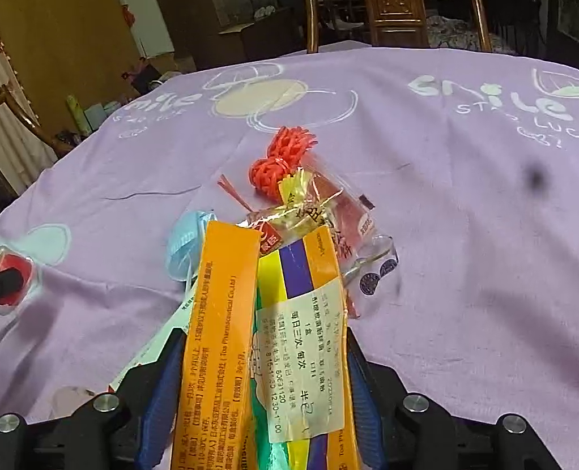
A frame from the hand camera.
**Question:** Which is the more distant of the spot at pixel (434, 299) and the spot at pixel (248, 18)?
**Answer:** The spot at pixel (248, 18), by depth.

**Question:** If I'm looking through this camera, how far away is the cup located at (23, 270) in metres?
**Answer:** 0.212 m or so.

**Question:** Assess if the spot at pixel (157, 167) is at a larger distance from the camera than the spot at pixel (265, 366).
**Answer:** Yes

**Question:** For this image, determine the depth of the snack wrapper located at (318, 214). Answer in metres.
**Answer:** Its depth is about 0.195 m.

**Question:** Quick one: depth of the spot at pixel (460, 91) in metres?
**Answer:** 0.402 m, roughly.

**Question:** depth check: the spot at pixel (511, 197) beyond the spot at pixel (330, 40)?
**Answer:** No

